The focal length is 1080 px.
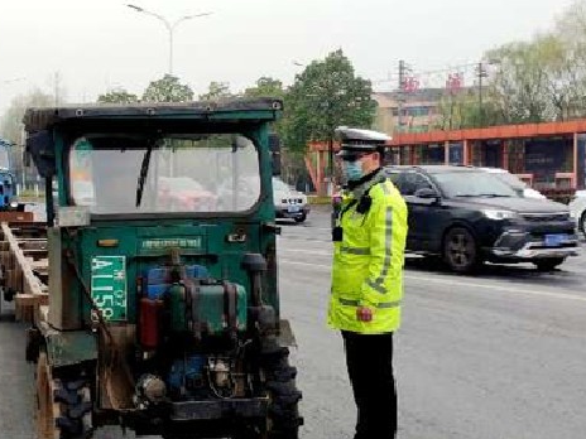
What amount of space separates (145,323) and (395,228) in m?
1.56

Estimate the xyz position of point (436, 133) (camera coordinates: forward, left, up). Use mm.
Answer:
(56236, -7402, 4463)

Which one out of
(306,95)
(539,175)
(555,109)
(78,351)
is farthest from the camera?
(555,109)

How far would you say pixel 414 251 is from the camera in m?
17.8

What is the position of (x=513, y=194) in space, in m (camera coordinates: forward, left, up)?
(17.85, -3.62, 0.40)

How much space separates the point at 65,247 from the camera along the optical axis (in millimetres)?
5815

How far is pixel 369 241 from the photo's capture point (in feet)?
20.3

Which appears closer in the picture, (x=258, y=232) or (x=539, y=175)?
(x=258, y=232)

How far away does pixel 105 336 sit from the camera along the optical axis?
574 cm

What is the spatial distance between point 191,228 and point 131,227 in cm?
33

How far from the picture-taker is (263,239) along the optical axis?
6163mm

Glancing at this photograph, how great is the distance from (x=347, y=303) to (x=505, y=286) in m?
9.30

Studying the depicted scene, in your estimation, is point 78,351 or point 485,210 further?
point 485,210

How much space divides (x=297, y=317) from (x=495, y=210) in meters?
5.33

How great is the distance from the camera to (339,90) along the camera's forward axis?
58.2m

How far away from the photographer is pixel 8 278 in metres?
10.6

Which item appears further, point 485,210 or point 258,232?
point 485,210

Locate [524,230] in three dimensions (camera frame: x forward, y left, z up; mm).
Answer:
(16508, -3521, -164)

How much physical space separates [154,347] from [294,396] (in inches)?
30.8

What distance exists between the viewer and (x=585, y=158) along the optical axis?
46079 millimetres

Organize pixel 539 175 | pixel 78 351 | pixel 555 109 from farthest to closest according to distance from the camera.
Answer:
1. pixel 555 109
2. pixel 539 175
3. pixel 78 351

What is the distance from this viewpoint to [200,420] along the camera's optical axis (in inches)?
217

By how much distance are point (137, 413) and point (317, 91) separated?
175 feet
